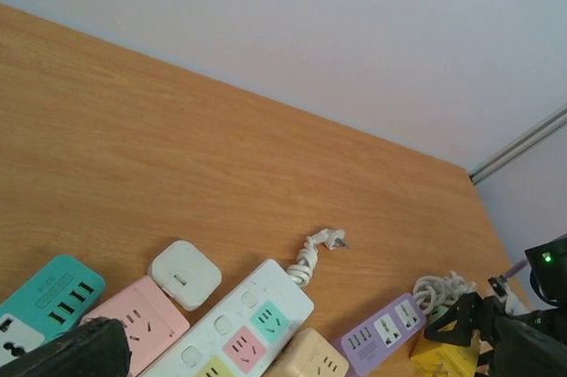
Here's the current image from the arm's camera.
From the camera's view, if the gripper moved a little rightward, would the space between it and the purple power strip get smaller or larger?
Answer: Smaller
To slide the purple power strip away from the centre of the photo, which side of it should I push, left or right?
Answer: Left
